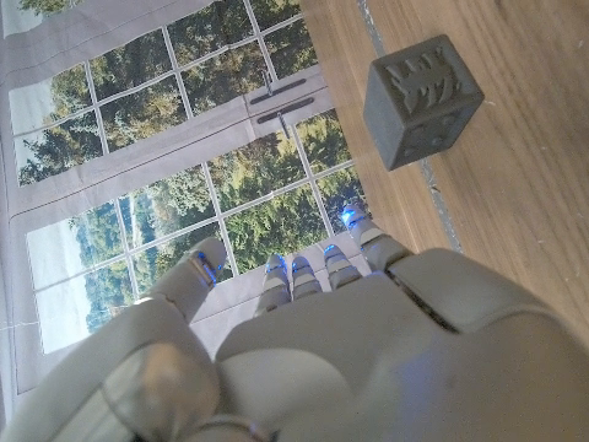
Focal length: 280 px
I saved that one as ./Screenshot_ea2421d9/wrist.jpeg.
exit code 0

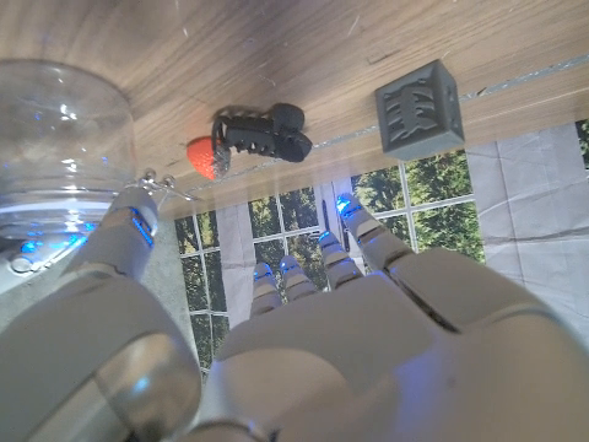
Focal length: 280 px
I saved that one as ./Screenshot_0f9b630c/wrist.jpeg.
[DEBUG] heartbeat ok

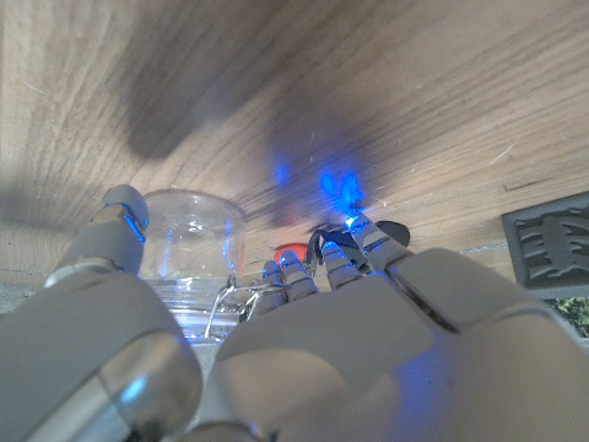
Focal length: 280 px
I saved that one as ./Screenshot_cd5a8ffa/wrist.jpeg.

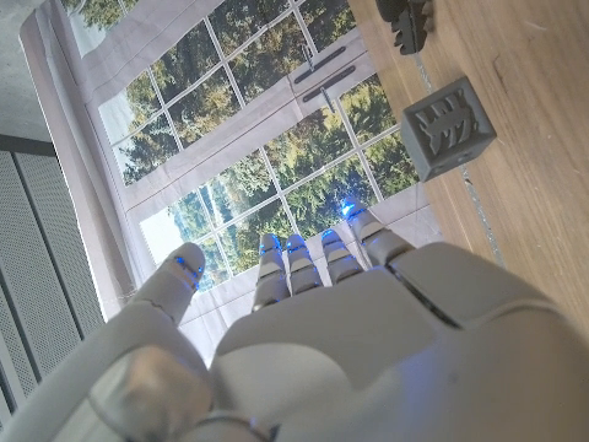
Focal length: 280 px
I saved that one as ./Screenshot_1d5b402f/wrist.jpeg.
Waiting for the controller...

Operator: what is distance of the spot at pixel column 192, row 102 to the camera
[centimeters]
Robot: 69.4 cm
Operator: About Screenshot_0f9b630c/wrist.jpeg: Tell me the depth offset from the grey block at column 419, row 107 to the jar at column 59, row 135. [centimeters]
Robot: -4.8 cm
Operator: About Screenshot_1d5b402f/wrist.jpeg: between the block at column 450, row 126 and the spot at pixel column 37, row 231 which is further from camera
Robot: the spot at pixel column 37, row 231
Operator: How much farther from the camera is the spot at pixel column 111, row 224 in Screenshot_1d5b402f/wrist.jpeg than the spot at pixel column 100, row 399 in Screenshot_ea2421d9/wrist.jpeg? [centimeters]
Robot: 71.2 cm
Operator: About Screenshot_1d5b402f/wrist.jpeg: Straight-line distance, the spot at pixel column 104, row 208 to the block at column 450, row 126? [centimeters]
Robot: 84.5 cm
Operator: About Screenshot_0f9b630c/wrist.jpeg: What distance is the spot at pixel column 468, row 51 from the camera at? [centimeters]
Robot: 20.3 cm
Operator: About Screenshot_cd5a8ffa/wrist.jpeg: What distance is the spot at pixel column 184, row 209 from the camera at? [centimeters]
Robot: 16.7 cm
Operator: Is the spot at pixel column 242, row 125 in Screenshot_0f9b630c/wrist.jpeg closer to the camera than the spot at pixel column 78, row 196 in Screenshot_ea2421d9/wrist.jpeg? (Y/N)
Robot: Y
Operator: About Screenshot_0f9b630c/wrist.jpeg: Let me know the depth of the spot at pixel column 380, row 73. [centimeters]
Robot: 21.6 cm
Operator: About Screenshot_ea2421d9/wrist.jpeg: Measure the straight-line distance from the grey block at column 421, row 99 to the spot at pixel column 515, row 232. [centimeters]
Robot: 10.0 cm
